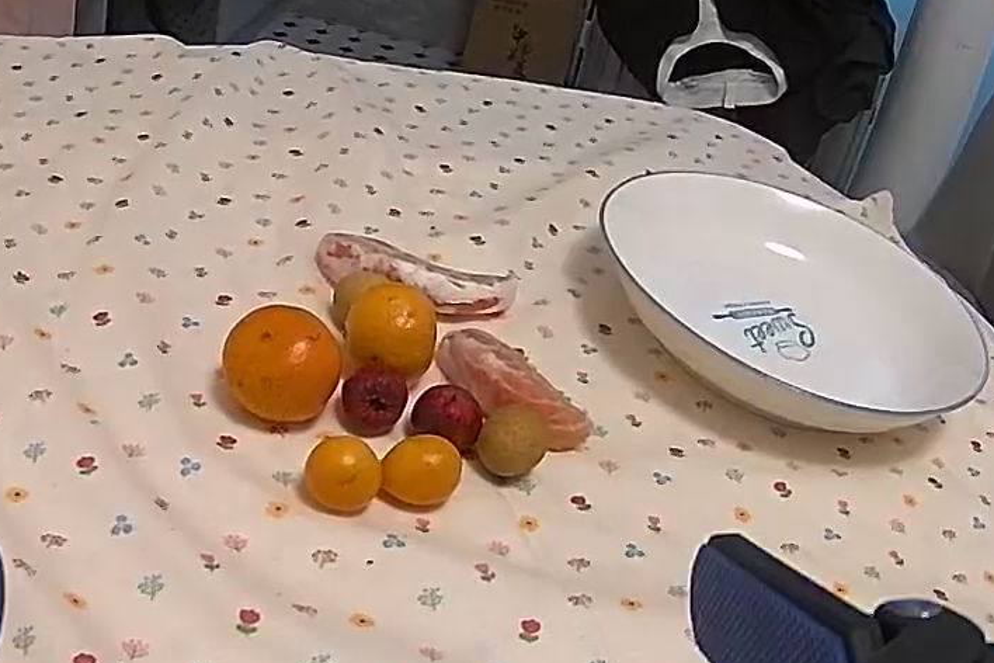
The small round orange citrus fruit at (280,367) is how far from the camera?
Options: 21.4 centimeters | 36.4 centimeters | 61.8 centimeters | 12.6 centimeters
36.4 centimeters
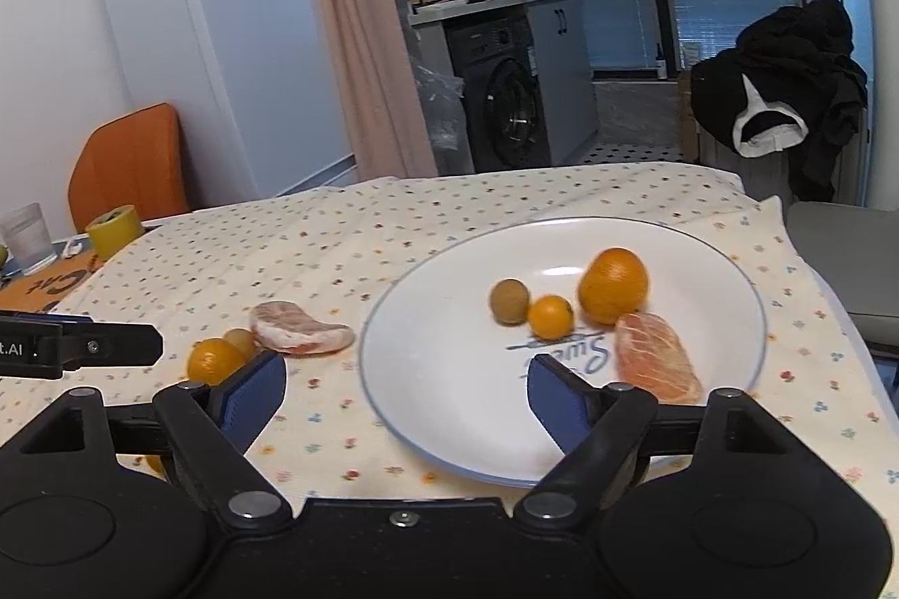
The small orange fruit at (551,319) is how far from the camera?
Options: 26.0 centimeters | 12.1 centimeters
26.0 centimeters
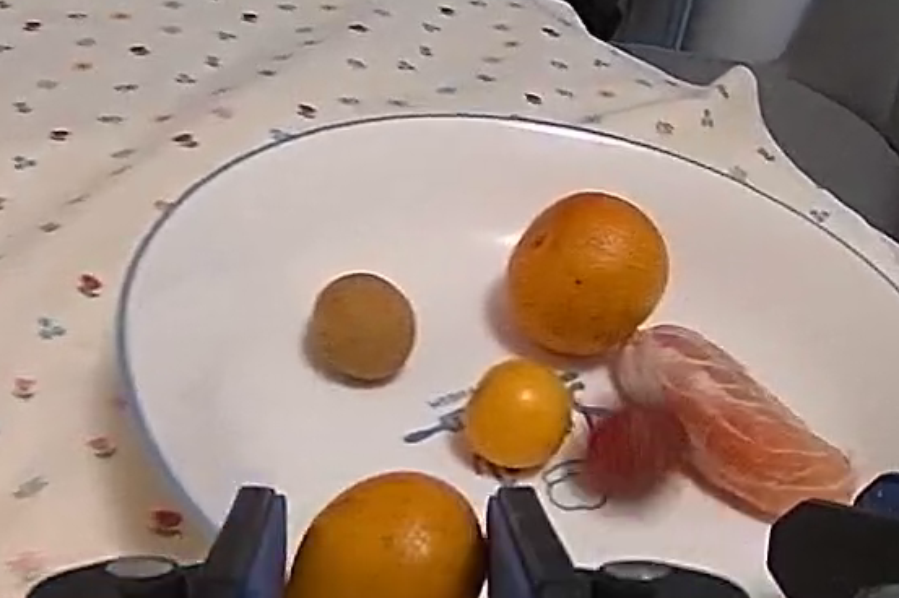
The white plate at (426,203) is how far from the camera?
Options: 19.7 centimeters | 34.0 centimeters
34.0 centimeters
